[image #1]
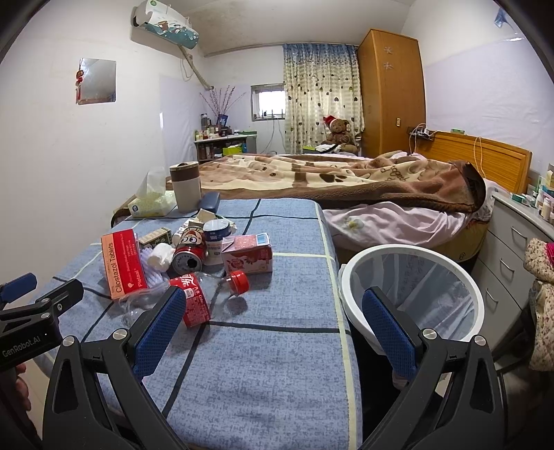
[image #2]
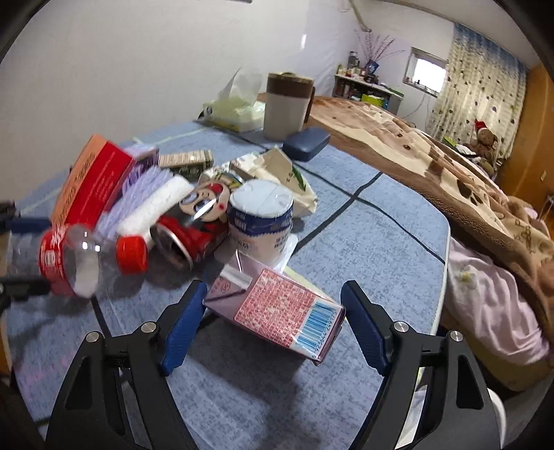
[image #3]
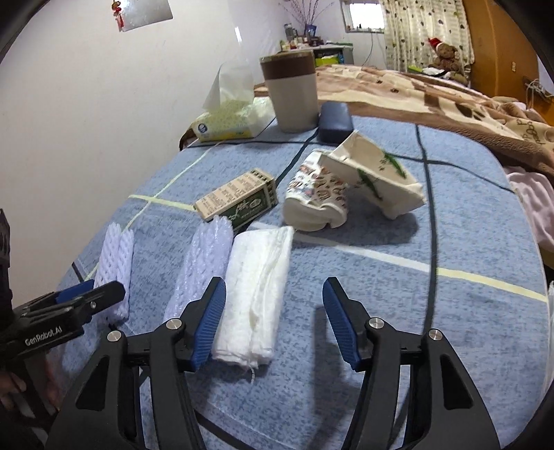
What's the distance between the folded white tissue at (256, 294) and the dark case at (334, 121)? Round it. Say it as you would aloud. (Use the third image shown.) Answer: twenty-six centimetres
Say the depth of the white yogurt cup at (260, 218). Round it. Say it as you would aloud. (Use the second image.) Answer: thirteen centimetres
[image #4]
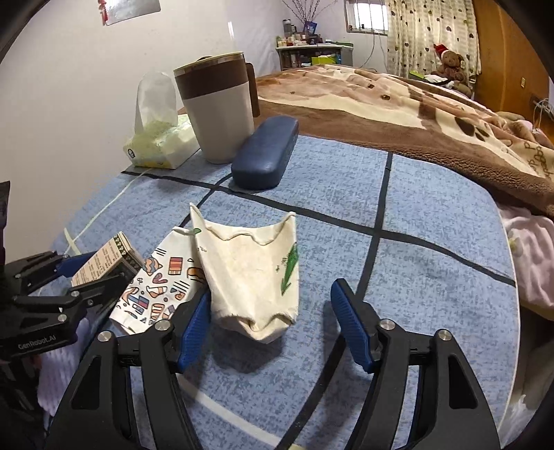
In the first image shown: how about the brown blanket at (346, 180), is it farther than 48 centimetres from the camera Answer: yes
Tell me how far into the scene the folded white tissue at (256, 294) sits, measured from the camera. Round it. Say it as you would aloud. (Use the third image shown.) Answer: twelve centimetres
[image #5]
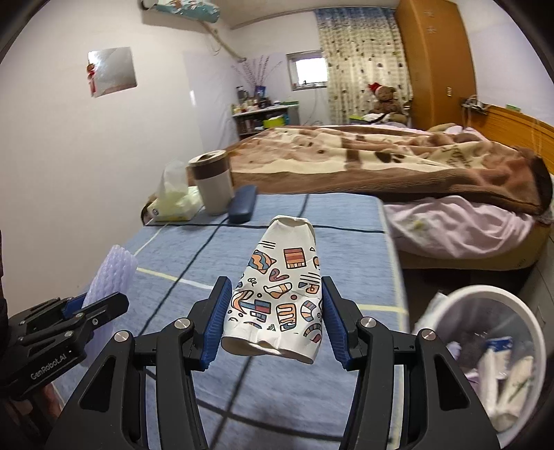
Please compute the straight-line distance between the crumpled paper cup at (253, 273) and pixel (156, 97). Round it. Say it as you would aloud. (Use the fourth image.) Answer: twenty-eight centimetres
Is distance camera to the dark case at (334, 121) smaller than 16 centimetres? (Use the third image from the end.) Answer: no
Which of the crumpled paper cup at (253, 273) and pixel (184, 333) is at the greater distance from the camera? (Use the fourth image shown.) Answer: the crumpled paper cup at (253, 273)
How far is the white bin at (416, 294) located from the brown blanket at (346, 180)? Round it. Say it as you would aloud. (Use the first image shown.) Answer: seventy-five centimetres
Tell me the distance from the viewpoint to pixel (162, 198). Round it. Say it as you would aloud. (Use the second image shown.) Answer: seventeen centimetres
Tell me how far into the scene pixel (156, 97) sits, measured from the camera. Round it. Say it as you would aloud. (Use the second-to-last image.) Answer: twenty-two centimetres
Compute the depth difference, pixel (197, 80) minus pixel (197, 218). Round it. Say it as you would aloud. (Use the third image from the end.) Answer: ninety-three centimetres
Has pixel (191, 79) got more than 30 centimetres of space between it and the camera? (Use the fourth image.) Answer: no
